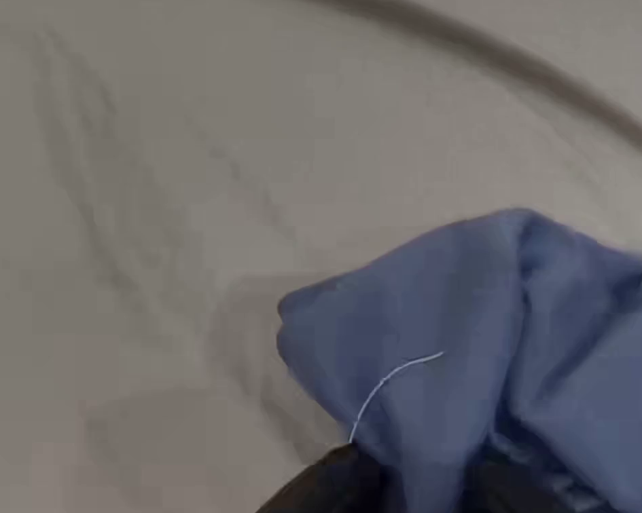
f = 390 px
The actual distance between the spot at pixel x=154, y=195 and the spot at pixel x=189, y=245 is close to 33mm.
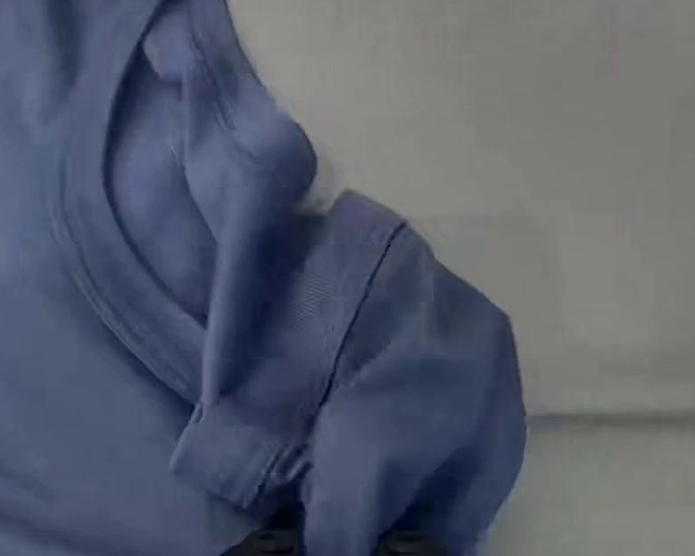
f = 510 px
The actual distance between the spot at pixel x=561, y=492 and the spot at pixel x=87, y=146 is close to 173mm.
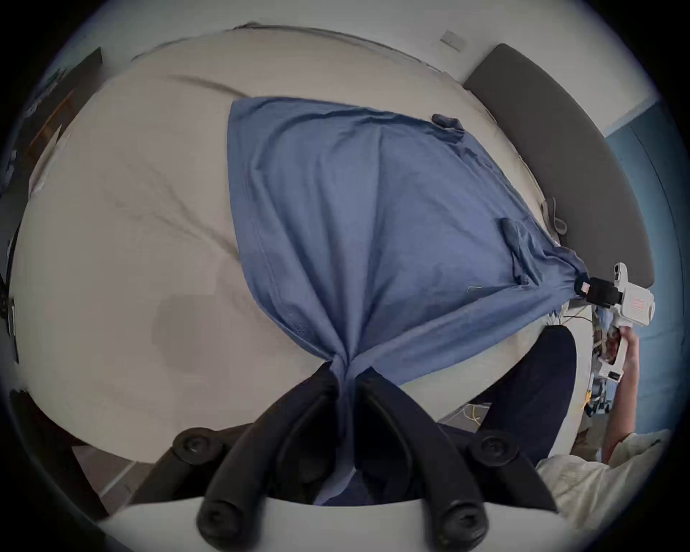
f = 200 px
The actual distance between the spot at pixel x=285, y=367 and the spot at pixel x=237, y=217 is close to 162mm.
